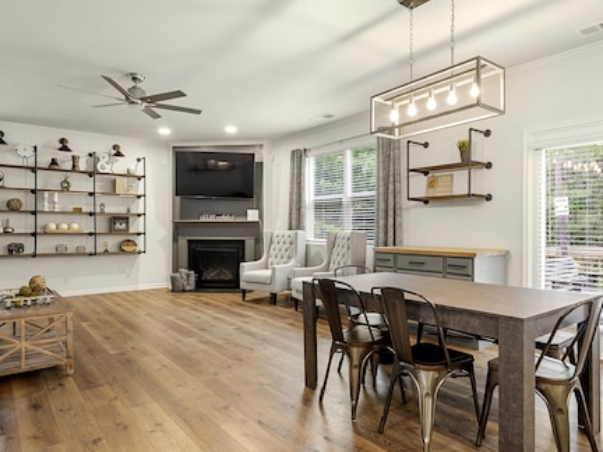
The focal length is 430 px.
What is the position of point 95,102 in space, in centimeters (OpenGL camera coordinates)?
(-261, 157, -571)

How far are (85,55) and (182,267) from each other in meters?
4.44

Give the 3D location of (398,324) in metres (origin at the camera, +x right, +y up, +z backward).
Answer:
(0.50, -0.51, -2.20)

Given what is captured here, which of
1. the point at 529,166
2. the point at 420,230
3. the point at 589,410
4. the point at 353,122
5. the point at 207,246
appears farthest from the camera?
the point at 207,246

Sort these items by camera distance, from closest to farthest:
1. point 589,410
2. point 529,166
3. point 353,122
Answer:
point 589,410 → point 529,166 → point 353,122

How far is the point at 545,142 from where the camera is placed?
3991mm

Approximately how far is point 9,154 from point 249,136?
3.66m

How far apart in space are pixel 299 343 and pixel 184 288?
392cm

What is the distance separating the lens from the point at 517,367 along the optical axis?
5.86ft

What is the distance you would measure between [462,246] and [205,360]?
2.93 metres

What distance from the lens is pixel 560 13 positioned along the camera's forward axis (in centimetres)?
312

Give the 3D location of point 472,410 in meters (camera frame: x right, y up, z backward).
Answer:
(1.06, -1.15, -2.61)

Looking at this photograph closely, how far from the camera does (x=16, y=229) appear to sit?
6.91 meters

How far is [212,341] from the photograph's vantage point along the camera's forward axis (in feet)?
14.3

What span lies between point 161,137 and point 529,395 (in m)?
7.37

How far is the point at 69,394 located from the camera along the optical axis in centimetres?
305

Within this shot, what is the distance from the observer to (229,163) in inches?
312

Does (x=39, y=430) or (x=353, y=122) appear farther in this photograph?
(x=353, y=122)

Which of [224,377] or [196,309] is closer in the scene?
[224,377]

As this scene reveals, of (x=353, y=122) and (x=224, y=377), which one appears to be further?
(x=353, y=122)

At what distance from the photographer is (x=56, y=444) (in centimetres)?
235

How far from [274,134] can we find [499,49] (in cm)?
437

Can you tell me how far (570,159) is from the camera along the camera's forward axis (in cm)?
383
